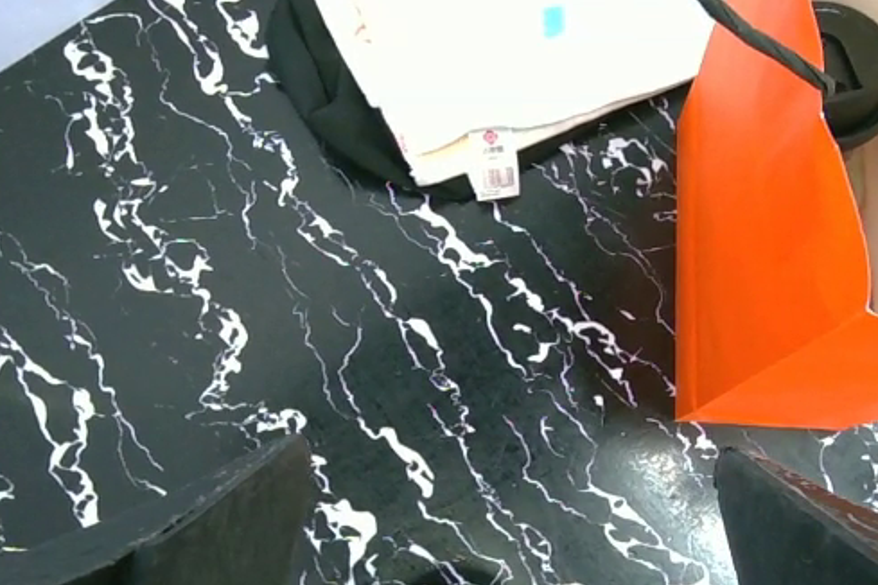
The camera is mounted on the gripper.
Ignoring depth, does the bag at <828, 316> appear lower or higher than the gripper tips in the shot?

higher

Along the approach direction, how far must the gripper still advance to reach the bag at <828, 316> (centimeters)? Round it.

6 centimeters

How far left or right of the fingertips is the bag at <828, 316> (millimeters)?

right 91 millimeters

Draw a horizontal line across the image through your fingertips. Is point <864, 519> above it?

no

